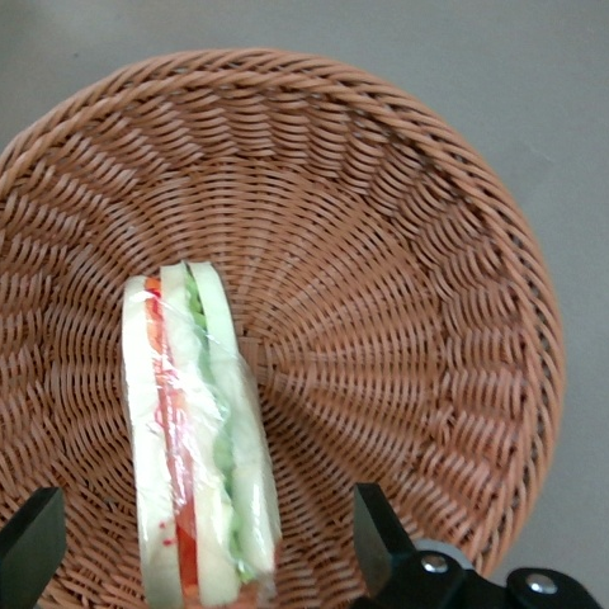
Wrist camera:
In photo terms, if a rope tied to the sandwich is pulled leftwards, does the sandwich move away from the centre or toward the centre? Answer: away from the centre
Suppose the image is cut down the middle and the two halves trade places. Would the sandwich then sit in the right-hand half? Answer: yes
